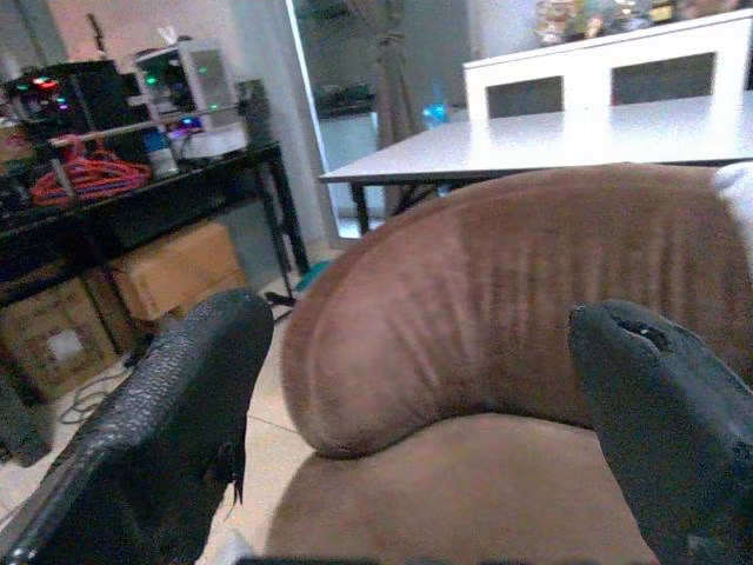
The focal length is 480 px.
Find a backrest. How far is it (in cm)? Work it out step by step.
Location: (435, 323)
Edges: (497, 181), (527, 414)
Size in pixels = √((527 − 497)² + (414 − 181)²) = 235 px
True size ≈ 38.0 cm
Depth = focal length × true size / size in pixels = 480 × 38.0 / 235 = 77.6 cm
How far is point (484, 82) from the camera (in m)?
1.455
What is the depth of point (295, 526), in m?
0.654
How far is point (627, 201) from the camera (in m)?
0.664
